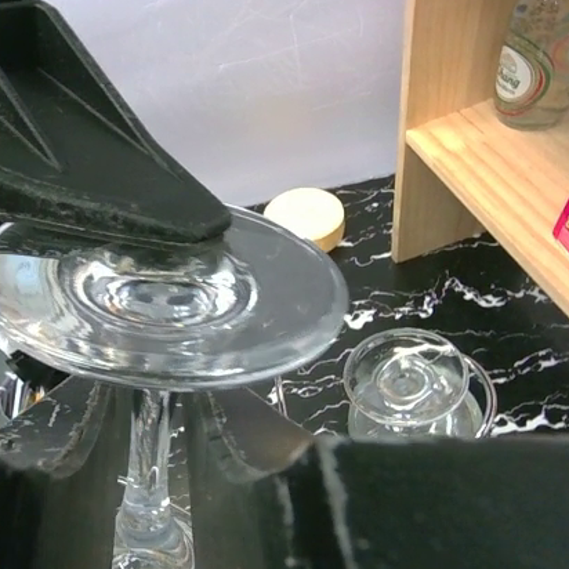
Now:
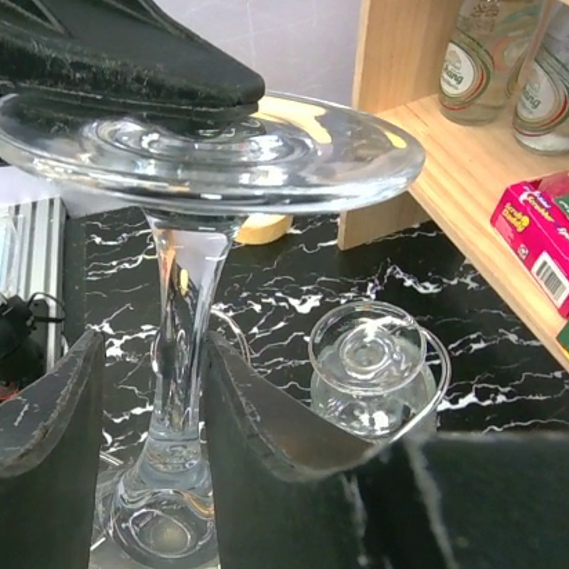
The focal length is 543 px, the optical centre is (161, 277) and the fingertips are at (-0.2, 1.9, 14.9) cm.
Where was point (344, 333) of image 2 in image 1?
[382, 362]
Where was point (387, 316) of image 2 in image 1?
[426, 344]
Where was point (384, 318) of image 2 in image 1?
[423, 346]
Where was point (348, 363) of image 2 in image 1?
[386, 393]
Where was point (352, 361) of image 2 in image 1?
[390, 390]
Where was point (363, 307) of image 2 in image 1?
[402, 335]
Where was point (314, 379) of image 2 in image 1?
[352, 410]
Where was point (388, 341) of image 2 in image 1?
[428, 370]
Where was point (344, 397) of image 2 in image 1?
[383, 428]
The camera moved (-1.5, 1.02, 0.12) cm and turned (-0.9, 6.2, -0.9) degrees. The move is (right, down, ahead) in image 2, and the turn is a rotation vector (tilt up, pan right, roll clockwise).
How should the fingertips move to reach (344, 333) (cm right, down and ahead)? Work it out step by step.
Same point in image 1: (382, 362)
Lens distortion: small
With the camera's turn undone = (382, 362) rotated by (0.9, -6.2, 0.9) degrees = (315, 353)
Parallax in x = 315 - 344 = -29 px
Pixels from centre = 315 - 161 = 154 px
Depth = (focal length * move right - pixels from centre * move ahead) / parallax = (543 * (-1.5) - 154 * 0.12) / (-29) = (-814.5 - 18.48) / (-29) = -832.98 / (-29) = 28.7 cm
Right of the camera = (x - centre x) * depth / focal length = (344 - 161) * 28.7 / 543 = 9.7 cm
Down from the camera = (y - centre y) * depth / focal length = (333 - 277) * 28.7 / 543 = 3.0 cm
From the fingertips = (right, down, depth) - fingertips = (9.7, 3.0, 28.7) - (-0.2, 1.9, 14.9) = (9.9, 1.1, 13.8) cm
Would closing now pinch that exact spot? no
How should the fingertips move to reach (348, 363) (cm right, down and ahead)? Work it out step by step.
Same point in image 1: (386, 393)
Lens distortion: small
With the camera's turn undone = (386, 393) rotated by (0.9, -6.2, 0.9) degrees = (318, 383)
Parallax in x = 318 - 348 = -30 px
Pixels from centre = 318 - 161 = 157 px
Depth = (focal length * move right - pixels from centre * move ahead) / parallax = (543 * (-1.5) - 157 * 0.12) / (-30) = (-814.5 - 18.84) / (-30) = -833.34 / (-30) = 27.8 cm
Right of the camera = (x - centre x) * depth / focal length = (348 - 161) * 27.8 / 543 = 9.6 cm
Down from the camera = (y - centre y) * depth / focal length = (363 - 277) * 27.8 / 543 = 4.4 cm
From the fingertips = (right, down, depth) - fingertips = (9.6, 4.4, 27.8) - (-0.2, 1.9, 14.9) = (9.8, 2.5, 12.9) cm
Would closing now pinch that exact spot? no
